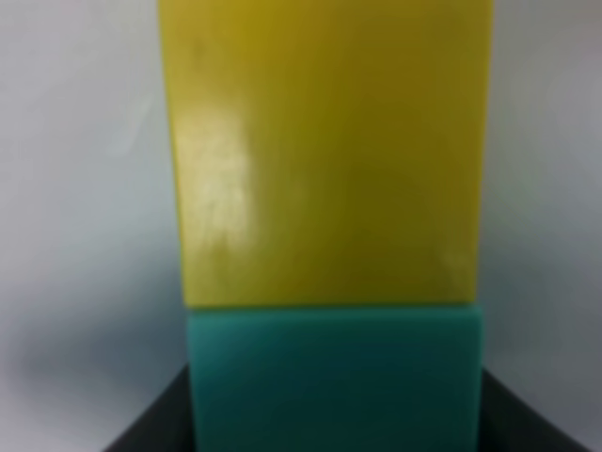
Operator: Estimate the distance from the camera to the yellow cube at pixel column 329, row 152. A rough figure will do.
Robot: 78 mm
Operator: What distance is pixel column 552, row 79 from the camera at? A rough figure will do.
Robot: 96 mm
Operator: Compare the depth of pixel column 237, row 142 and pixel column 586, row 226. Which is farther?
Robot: Pixel column 586, row 226
